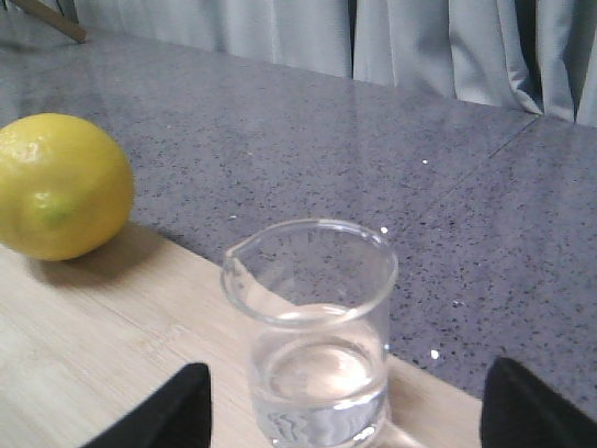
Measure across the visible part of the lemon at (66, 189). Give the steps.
Real size ≈ 6.2 cm
Edge pixels: (66, 115), (66, 258)
Apparent size = 258 - 115 = 143 px
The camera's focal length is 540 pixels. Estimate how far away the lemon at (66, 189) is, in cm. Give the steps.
Depth = focal length * real size / apparent size = 540 * 6.2 / 143 = 23.4 cm
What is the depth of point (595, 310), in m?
0.251
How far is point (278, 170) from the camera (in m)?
0.382
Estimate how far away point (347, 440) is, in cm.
16.4
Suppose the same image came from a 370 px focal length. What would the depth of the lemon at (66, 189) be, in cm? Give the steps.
Depth = focal length * real size / apparent size = 370 * 6.2 / 143 = 16.0 cm
